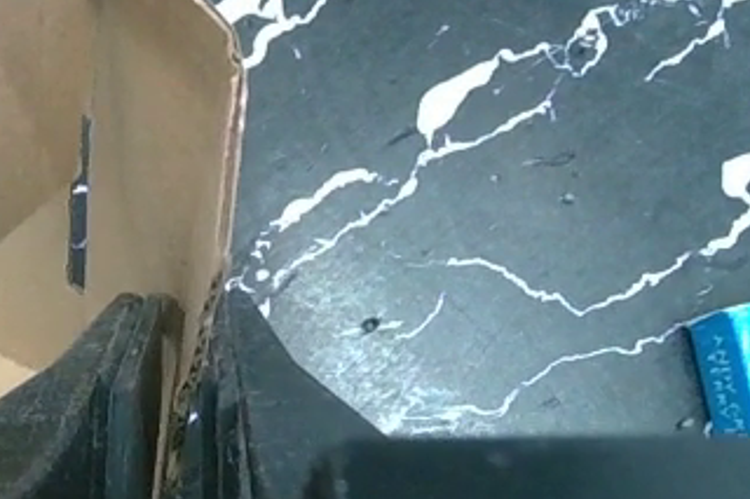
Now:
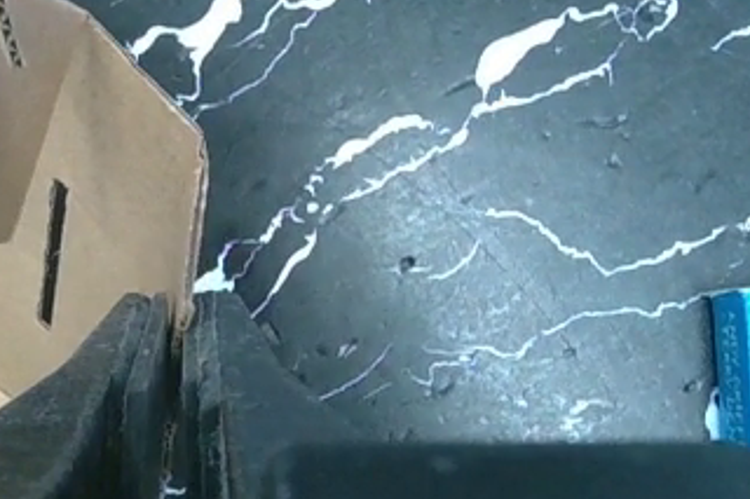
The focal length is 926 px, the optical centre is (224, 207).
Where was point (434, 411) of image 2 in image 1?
hidden
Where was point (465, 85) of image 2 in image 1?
[407, 133]
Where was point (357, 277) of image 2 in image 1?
[319, 345]
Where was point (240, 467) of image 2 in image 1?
on the gripper
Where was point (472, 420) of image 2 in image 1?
hidden
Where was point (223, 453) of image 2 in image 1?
on the gripper
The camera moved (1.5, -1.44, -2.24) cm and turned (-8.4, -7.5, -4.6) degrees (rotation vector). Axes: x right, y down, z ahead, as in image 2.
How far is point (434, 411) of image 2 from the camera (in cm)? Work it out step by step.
Same point in image 1: hidden, so can't triangulate
Depth by eye ≈ 22.8 cm
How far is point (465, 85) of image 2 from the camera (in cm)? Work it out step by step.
Same point in image 1: (407, 133)
Lens distortion: small
With the camera's turn undone = (407, 133) rotated by (8.4, 7.5, 4.6) degrees = (554, 9)
Shift in x = 554 - 465 = 89 px
Pixels from centre = 554 - 224 = 330 px
Depth = (focal length · move right - pixels from centre · move ahead) / shift = (926 · 1.5 - 330 · (-2.24)) / 89 = (1389 - (-739.2)) / 89 = 2128.2 / 89 = 23.9 cm
